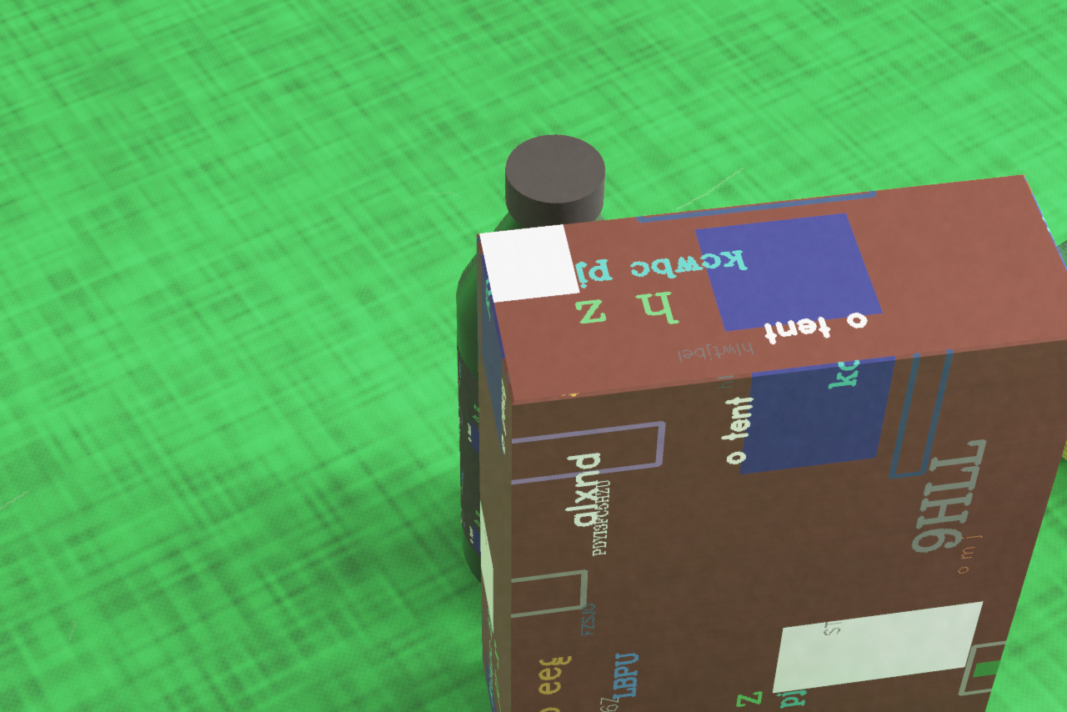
<question>What's the distance from my viewpoint to pixel column 649, row 596? Give it in cm. Format: JSON</question>
<answer>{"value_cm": 63.3}</answer>
<question>Give the depth of pixel column 919, row 635 relative to the camera. Give it in cm. Format: JSON</question>
<answer>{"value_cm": 67.2}</answer>
<question>What is the depth value of pixel column 986, row 551? Give it in cm. Format: JSON</question>
<answer>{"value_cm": 64.4}</answer>
<question>What's the depth of pixel column 591, row 384 in this frame? Give it in cm. Format: JSON</question>
<answer>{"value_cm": 56.3}</answer>
<question>Tell me the distance between the camera and pixel column 853, row 203. Give it in cm. Format: JSON</question>
<answer>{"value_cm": 60.9}</answer>
